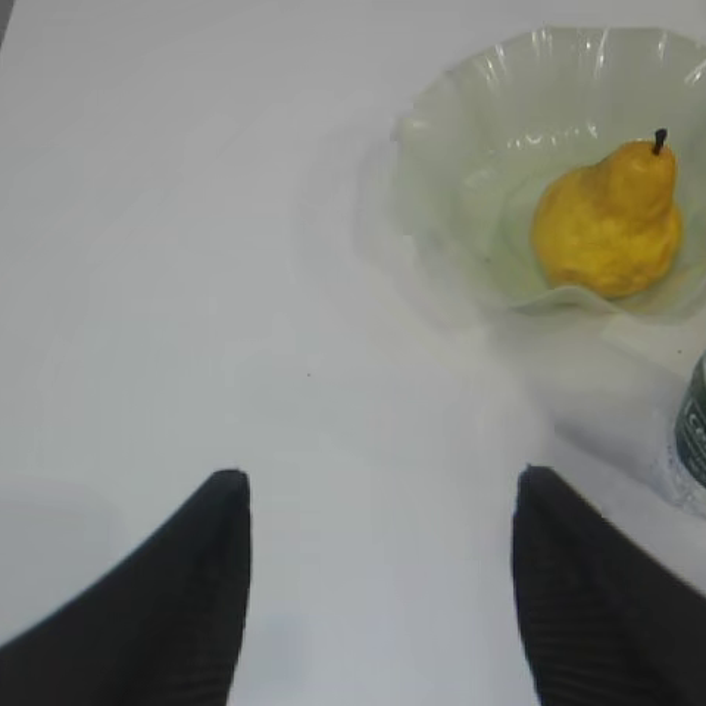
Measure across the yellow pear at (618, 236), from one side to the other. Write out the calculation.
True size ≈ 6.8 cm
Edge pixels: (590, 166), (640, 290)
Size in pixels = √((640 − 590)² + (290 − 166)²) = 134 px
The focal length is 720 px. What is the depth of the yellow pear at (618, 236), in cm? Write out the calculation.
Distance from the camera = focal length × true size / size in pixels = 720 × 6.8 / 134 = 36.5 cm
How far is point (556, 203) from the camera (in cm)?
36.5
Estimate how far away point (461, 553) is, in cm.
32.7
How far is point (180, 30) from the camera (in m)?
0.614
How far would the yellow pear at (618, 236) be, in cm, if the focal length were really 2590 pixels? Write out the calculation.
Distance from the camera = focal length × true size / size in pixels = 2590 × 6.8 / 134 = 131.4 cm
